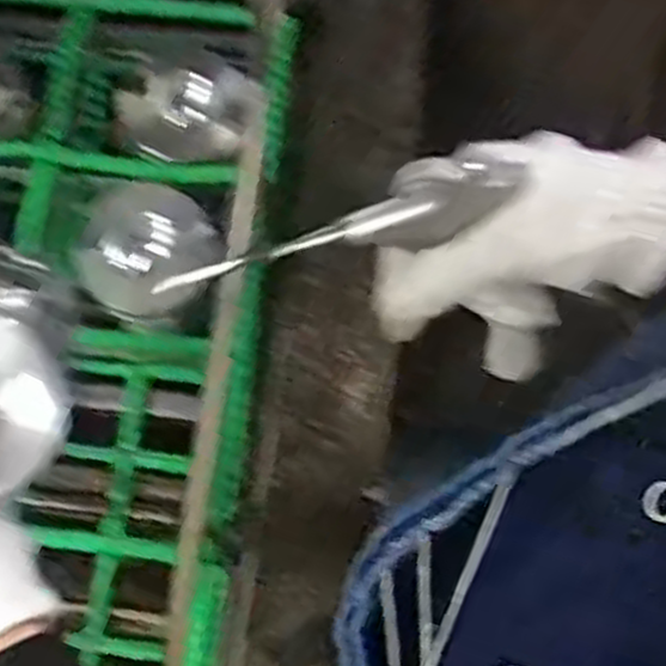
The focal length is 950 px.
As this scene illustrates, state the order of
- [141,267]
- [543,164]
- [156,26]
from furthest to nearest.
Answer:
[156,26] → [141,267] → [543,164]

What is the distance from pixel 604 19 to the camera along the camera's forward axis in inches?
26.41

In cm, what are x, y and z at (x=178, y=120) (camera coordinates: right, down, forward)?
(-11.7, -16.2, 71.2)

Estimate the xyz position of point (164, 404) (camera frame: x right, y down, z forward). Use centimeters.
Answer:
(-12.7, 5.4, 71.0)

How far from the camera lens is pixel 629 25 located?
67.3 cm

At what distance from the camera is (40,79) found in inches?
30.93

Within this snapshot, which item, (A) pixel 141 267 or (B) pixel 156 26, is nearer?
(A) pixel 141 267

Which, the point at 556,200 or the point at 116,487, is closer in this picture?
the point at 556,200

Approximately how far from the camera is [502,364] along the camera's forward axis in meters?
0.488

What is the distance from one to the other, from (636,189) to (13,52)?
1.825ft

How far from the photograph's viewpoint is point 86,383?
2.329 ft

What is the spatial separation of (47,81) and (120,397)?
28.1 centimetres

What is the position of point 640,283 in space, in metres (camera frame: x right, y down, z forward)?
(0.138, -0.023, 0.446)

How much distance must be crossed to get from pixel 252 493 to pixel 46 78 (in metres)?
0.392

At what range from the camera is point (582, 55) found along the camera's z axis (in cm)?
71.3

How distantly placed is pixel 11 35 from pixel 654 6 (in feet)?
1.630

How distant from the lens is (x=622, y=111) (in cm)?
75.9

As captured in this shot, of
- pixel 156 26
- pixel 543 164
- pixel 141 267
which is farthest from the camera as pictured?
pixel 156 26

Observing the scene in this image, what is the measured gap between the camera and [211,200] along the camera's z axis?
687 mm

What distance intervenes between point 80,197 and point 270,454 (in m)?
0.263

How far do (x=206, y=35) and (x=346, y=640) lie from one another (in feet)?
1.837

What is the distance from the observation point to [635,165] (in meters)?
0.433
